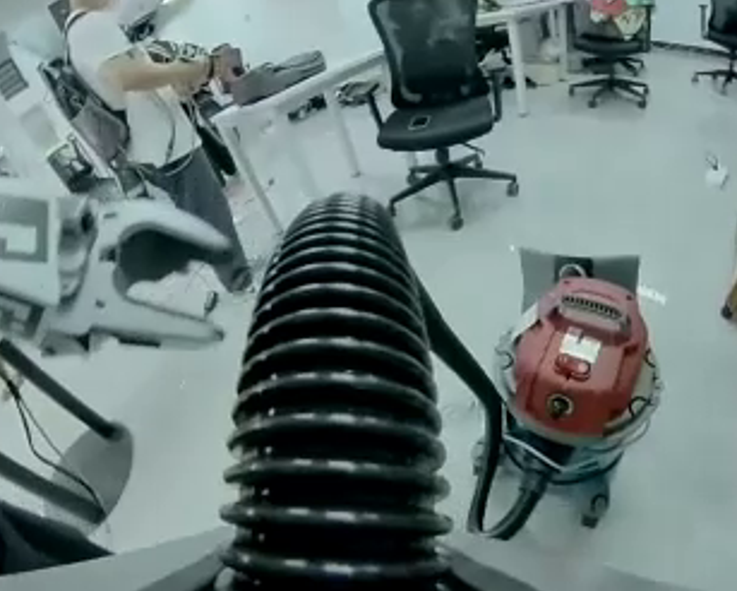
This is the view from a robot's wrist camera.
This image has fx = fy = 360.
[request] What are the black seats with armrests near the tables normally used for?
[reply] They are office chairs, used for sitting at a desk.
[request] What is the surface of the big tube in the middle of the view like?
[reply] Ridged, with rings along it
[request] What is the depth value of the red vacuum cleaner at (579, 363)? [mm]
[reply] 556 mm
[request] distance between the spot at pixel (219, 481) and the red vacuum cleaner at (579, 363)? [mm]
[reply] 1097 mm
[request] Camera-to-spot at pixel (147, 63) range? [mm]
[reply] 1078 mm
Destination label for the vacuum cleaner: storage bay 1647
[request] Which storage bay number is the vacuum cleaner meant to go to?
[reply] Storage bay 1647
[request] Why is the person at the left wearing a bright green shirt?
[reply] The person's shirt is actually white, not bright green.
